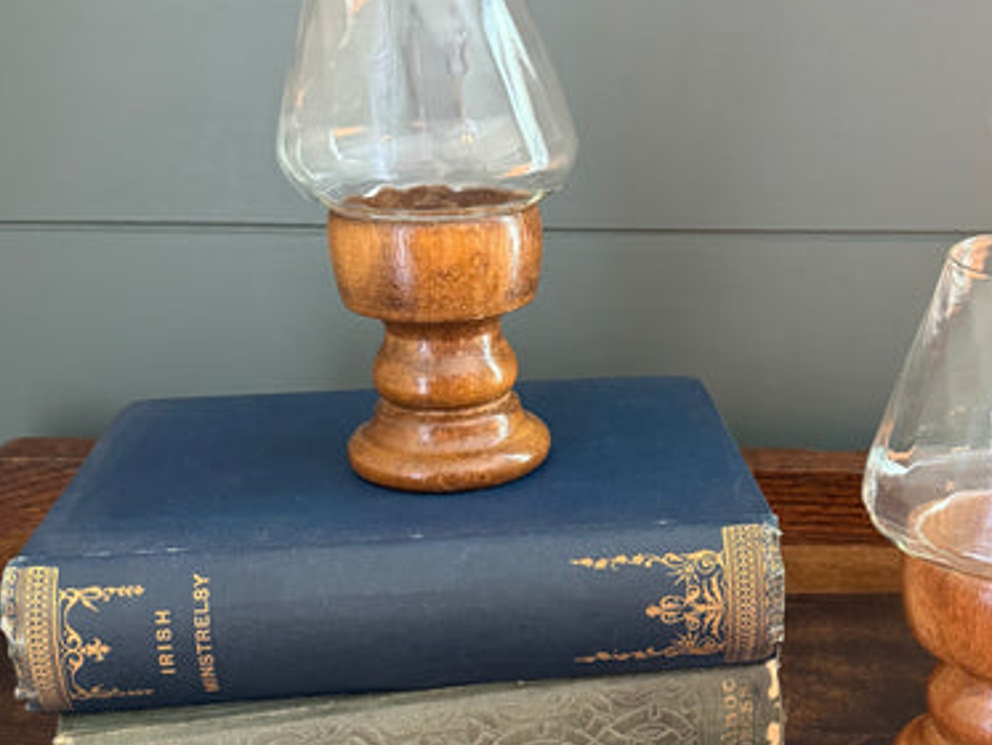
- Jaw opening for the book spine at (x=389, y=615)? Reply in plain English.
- Probably around 3.6 cm.
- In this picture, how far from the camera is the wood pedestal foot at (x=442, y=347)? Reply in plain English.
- I'd say 52.9 cm.
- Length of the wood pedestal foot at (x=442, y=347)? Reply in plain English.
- About 7.1 cm.
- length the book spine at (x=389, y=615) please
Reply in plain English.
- My estimate is 19.2 cm.
